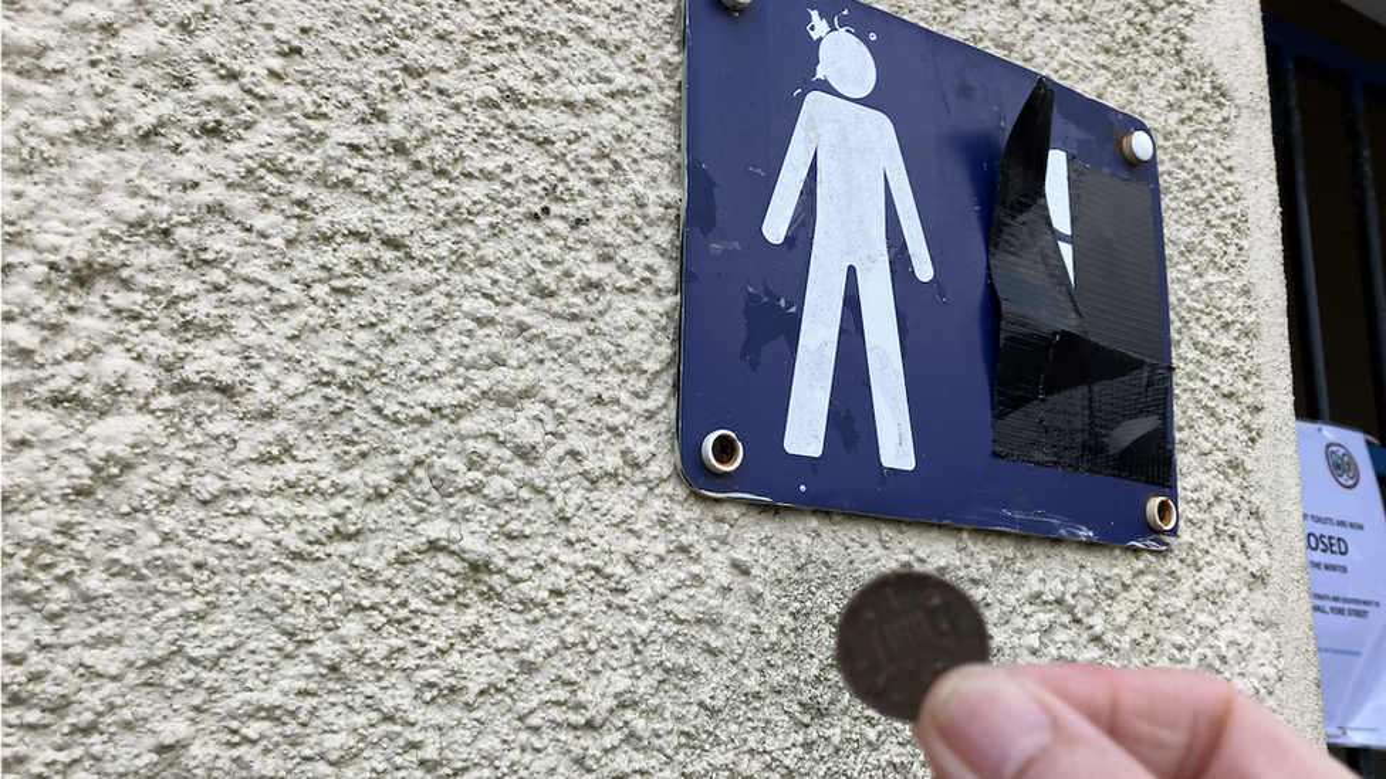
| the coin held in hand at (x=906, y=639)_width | 2.0 cm |
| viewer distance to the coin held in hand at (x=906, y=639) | 16.0 cm |
